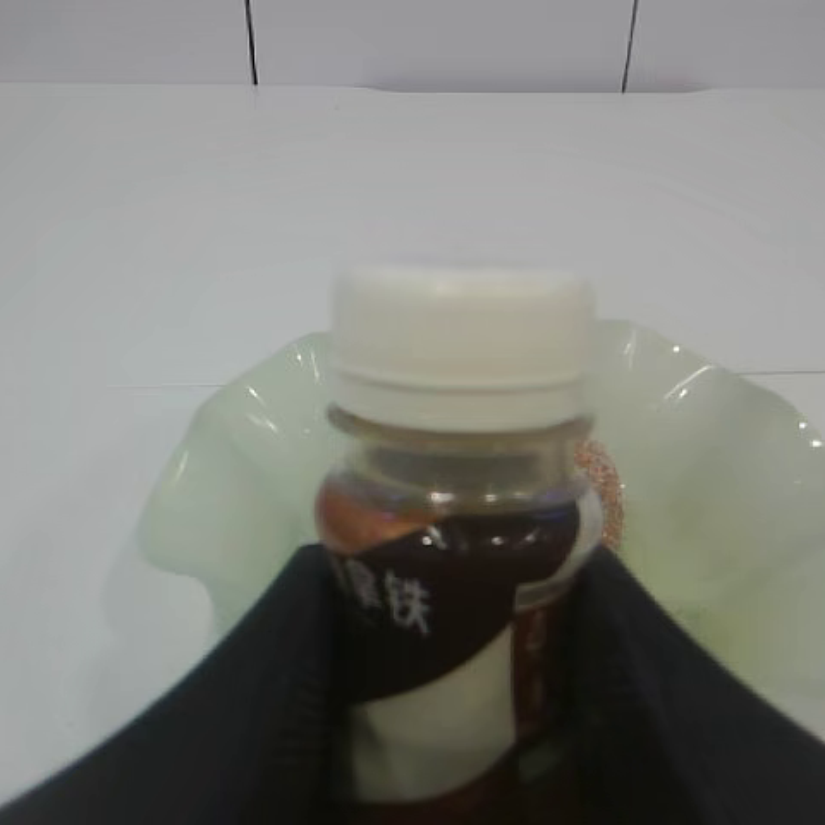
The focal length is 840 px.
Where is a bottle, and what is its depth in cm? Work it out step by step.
Pixel: (458, 514)
Opposite edges: (327, 546), (595, 546)
Apparent span = 595 − 327 = 268 px
Actual span ≈ 3.4 cm
Depth = focal length × actual span ÷ apparent span = 840 × 3.4 ÷ 268 = 10.7 cm
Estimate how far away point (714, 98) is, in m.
0.915
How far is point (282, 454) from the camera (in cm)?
30.6
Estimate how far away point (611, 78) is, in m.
0.926
